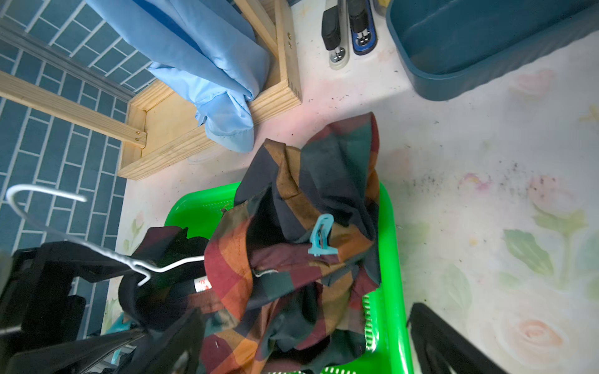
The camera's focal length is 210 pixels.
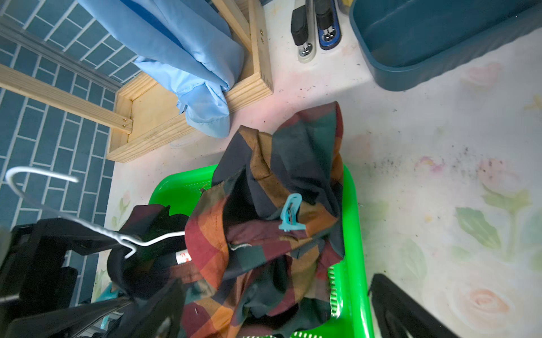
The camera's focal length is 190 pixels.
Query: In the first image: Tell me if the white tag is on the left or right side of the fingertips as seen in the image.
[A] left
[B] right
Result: A
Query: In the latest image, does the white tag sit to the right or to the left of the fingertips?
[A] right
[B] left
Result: B
